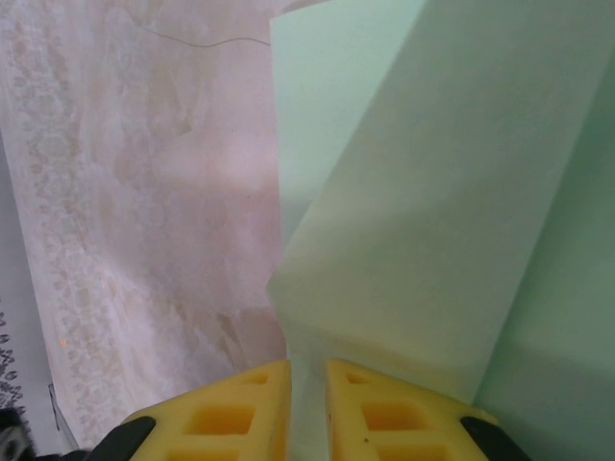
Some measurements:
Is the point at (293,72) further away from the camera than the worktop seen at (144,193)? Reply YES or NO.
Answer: NO.
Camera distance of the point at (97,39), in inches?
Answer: I'd estimate 6.7 in.
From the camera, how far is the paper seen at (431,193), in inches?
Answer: The paper seen at (431,193) sits about 2.7 in away.
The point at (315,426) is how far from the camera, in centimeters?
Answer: Around 10.4 cm.
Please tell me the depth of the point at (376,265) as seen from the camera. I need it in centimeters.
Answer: Depth: 8.0 cm.
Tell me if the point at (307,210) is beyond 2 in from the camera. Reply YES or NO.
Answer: YES.
